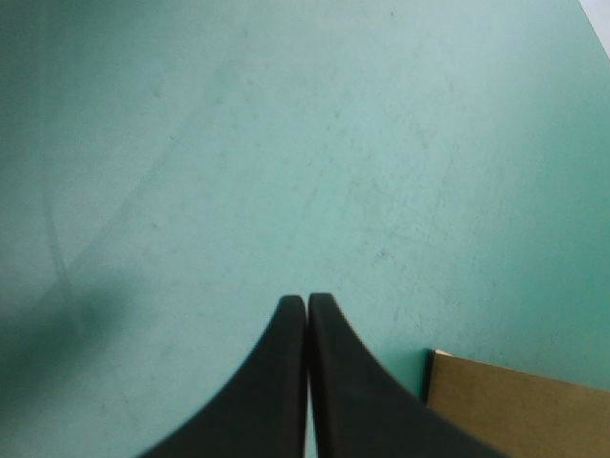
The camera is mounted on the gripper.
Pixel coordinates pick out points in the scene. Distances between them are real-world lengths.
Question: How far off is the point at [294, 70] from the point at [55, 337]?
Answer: The vector from the point at [55, 337] to the point at [294, 70] has a length of 0.149 metres.

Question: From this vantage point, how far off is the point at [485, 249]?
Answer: The camera is separated from the point at [485, 249] by 0.315 metres.

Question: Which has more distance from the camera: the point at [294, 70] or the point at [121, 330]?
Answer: In this photo, of the point at [121, 330] and the point at [294, 70], the more distant one is the point at [294, 70].

